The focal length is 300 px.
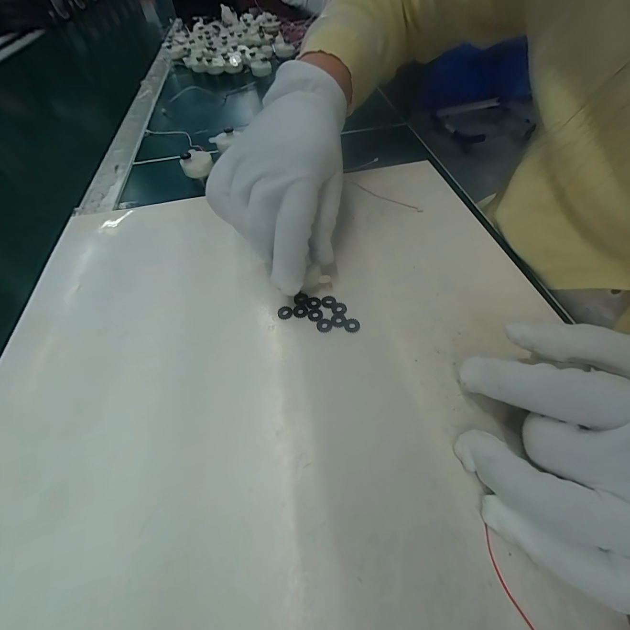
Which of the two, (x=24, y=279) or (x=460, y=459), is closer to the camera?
(x=460, y=459)

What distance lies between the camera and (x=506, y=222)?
0.231 m

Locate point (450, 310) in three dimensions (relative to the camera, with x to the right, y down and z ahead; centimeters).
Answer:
(9.5, -0.3, 20.7)

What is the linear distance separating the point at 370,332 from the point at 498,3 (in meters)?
0.239

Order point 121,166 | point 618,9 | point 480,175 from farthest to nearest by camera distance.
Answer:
point 480,175, point 121,166, point 618,9

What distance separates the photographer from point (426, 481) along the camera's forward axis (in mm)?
150

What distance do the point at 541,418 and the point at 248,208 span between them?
0.648 feet

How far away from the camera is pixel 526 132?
1.634 m

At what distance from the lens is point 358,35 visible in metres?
0.240

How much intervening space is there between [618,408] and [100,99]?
165.3cm

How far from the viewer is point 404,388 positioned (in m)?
0.178

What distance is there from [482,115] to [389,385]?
2259 millimetres

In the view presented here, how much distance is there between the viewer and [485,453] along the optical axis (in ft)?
0.462

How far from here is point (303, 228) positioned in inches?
7.67

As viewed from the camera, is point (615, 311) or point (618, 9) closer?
point (618, 9)

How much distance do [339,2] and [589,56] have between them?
201mm

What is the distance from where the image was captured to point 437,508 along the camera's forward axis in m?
0.142

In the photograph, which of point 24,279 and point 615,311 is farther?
point 24,279

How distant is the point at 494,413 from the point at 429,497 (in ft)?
0.198

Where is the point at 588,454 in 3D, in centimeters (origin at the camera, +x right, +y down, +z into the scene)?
(10.9, 5.6, 11.8)

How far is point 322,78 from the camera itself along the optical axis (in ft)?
0.708

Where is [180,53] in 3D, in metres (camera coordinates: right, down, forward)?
(-0.258, -0.502, 0.569)

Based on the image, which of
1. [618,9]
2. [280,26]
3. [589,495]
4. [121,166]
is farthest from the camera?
[280,26]
